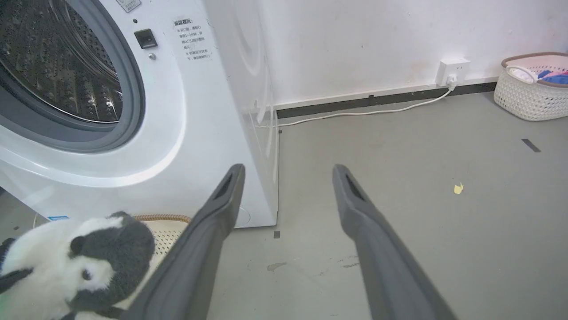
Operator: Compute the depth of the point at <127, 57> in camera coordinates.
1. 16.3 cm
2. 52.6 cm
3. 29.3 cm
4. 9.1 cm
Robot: 3
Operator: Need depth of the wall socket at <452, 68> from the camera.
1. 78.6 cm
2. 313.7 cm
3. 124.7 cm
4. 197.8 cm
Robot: 1
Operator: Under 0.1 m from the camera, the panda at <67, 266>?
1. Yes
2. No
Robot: 2
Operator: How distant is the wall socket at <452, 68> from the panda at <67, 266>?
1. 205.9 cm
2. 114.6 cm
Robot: 2
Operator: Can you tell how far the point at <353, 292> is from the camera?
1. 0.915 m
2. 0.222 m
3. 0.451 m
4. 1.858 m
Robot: 3
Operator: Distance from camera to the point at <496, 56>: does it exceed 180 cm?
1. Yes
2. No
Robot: 2
